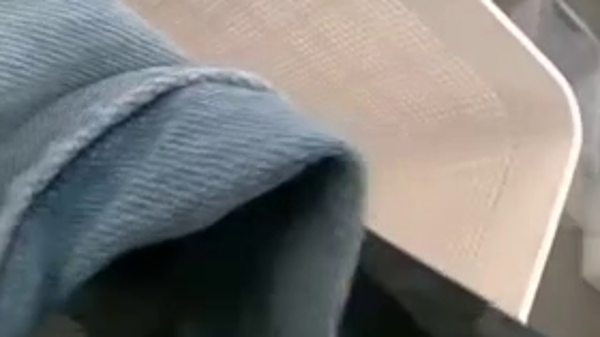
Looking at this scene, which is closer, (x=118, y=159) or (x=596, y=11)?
(x=118, y=159)

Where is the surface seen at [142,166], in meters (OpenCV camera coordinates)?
(-0.019, 0.000, 0.084)

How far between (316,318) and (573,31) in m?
2.730

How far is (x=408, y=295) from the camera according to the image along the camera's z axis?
0.269 ft

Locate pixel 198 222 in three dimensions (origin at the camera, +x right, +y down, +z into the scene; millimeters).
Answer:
(-13, 7, 84)

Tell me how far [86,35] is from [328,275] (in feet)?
0.167

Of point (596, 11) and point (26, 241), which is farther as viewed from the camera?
point (596, 11)

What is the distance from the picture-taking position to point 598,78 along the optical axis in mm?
2591

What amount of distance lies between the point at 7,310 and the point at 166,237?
2.3 centimetres

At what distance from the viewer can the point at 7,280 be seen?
0.084 meters

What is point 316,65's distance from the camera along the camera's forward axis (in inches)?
13.16

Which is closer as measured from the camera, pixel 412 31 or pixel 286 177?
pixel 286 177

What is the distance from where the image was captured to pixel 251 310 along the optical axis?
97 millimetres

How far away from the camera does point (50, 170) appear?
8.3cm

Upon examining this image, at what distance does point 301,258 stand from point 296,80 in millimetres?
257

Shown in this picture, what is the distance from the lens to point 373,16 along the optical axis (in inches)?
12.06

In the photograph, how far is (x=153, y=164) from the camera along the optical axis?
83 mm

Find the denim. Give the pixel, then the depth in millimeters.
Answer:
(223, 209), 84 millimeters
